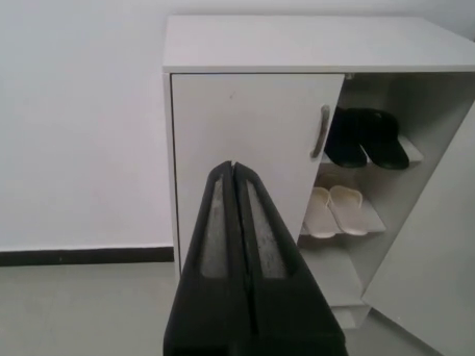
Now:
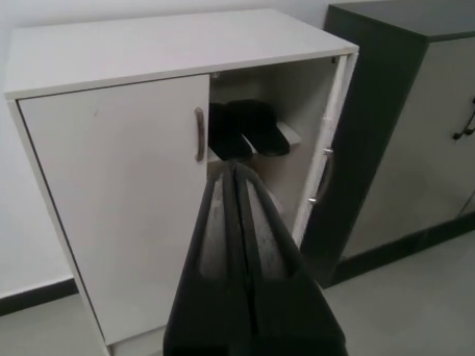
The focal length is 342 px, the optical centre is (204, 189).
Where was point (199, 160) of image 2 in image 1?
[313, 158]
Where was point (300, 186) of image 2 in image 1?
[409, 208]
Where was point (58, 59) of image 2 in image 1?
[208, 45]
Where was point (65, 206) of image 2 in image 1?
[184, 175]
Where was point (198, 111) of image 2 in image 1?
[325, 109]
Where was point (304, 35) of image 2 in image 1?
[455, 47]
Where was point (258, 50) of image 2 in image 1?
[401, 57]
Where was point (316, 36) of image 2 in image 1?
[469, 49]
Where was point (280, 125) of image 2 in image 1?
[402, 139]
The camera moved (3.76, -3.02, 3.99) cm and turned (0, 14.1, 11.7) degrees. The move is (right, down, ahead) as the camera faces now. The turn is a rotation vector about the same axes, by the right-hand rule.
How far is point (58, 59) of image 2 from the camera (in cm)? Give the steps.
Match in image 1: (208, 45)
Lens distortion: small
Corrected for the turn = (208, 45) rotated by (0, -14.1, -11.7) degrees = (92, 50)
Parallax in x = 92 − 58 = 34 px
Pixels from centre = 92 − 204 = -112 px
Depth = (focal length × move right − pixels from centre × move ahead) ÷ parallax = (342 × 3.76 − (-112) × 3.99) ÷ 34 = (1285.92 − (-446.88)) ÷ 34 = 1732.8 ÷ 34 = 51.0 cm
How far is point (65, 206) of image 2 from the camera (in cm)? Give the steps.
Match in image 1: (184, 175)
Lens distortion: small
Corrected for the turn = (184, 175) rotated by (0, -14.1, -11.7) degrees = (95, 188)
Parallax in x = 95 − 65 = 30 px
Pixels from centre = 95 − 204 = -109 px
Depth = (focal length × move right − pixels from centre × move ahead) ÷ parallax = (342 × 3.76 − (-109) × 3.99) ÷ 30 = (1285.92 − (-434.91)) ÷ 30 = 1720.83 ÷ 30 = 57.4 cm
